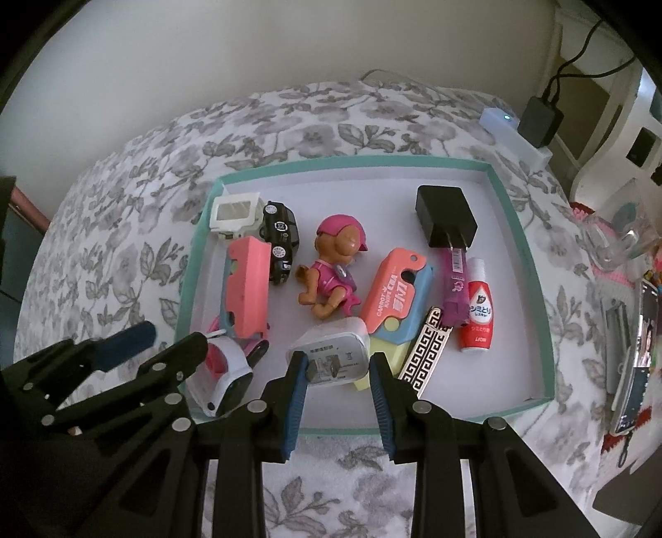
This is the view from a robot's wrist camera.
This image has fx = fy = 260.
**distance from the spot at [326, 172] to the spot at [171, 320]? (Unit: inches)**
8.4 in

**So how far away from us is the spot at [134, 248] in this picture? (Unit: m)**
0.259 m

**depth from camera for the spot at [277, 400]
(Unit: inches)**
3.4 in

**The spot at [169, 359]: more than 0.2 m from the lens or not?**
nope

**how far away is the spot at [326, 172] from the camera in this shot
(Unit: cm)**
23.7 cm

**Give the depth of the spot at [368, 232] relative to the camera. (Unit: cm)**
21.8 cm

